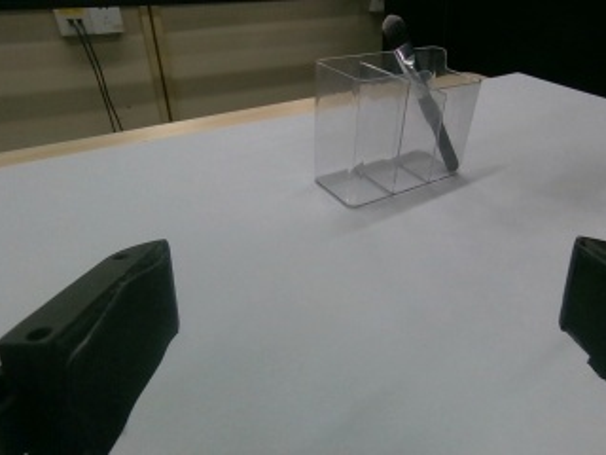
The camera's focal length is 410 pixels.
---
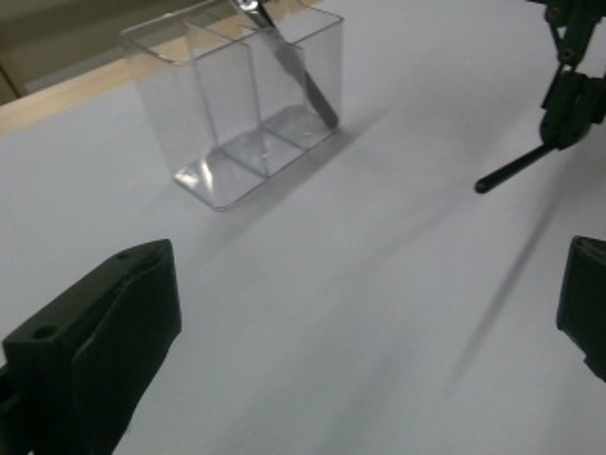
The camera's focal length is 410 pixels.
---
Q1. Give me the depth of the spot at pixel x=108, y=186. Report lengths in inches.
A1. 11.6

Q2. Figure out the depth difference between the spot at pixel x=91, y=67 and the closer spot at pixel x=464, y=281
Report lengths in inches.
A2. 47.7

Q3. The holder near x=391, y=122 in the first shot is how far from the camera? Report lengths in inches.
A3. 11.6

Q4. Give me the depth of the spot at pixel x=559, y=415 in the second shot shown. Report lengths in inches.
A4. 6.8

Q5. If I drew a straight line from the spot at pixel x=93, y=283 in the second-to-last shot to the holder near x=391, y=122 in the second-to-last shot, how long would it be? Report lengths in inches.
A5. 10.1

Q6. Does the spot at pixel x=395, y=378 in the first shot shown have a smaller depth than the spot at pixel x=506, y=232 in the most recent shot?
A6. yes

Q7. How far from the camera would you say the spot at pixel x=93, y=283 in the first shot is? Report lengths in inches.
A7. 2.9

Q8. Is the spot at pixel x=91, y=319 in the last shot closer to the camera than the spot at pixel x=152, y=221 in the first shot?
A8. yes

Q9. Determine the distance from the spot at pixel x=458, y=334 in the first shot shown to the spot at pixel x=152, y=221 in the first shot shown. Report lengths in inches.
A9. 8.9

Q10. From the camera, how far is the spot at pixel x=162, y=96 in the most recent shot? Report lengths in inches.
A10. 9.0

